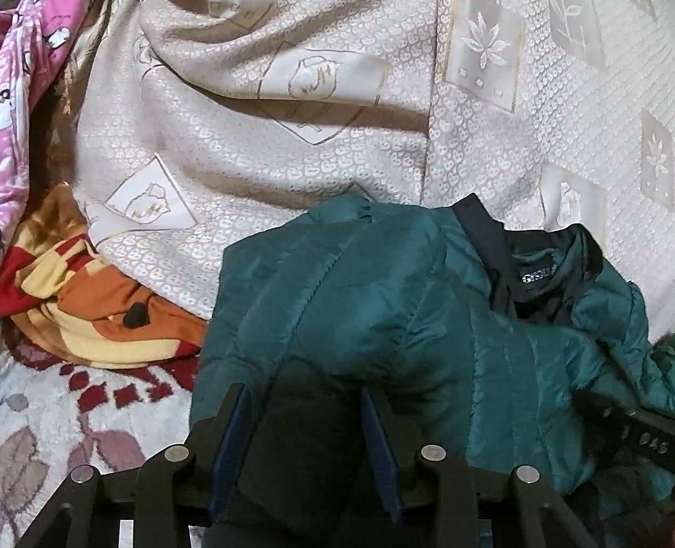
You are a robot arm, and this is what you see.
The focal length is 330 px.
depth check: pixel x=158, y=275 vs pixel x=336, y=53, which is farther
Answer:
pixel x=336, y=53
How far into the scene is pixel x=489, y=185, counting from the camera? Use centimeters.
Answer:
28.5 cm
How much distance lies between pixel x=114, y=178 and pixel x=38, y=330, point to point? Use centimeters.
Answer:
19.6 cm
